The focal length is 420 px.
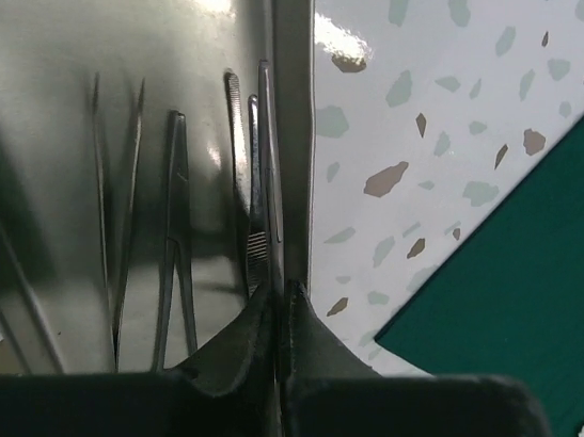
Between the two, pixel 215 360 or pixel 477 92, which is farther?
pixel 477 92

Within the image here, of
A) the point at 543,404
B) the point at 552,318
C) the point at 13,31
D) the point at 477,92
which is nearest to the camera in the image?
the point at 13,31

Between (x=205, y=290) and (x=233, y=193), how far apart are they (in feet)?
0.14

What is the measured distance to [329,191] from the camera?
0.545ft

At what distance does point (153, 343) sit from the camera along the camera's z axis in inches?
6.51

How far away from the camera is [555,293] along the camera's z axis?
29.0cm

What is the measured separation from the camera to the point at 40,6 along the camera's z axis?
102mm

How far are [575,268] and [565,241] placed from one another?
40mm

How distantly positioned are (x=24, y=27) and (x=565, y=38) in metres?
0.20

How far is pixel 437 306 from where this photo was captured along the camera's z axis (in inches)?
9.21

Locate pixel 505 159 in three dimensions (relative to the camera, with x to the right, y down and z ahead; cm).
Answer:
(10.5, -2.9, 20.0)

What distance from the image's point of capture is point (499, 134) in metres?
0.19

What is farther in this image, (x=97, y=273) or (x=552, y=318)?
(x=552, y=318)

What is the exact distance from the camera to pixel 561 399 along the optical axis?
1.339 ft

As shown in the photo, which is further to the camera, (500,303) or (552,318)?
(552,318)

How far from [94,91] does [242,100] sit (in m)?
0.04

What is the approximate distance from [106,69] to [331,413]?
11.3 cm

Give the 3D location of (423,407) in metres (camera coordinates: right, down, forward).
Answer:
(0.010, 0.014, 0.031)

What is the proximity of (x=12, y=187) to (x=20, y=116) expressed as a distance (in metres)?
0.02

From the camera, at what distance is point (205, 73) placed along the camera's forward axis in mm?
125

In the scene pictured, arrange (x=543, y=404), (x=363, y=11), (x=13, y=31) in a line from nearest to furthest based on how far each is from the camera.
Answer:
1. (x=13, y=31)
2. (x=363, y=11)
3. (x=543, y=404)

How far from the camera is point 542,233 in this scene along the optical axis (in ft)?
0.80

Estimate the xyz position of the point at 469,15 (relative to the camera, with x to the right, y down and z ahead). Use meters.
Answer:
(0.067, -0.077, 0.153)
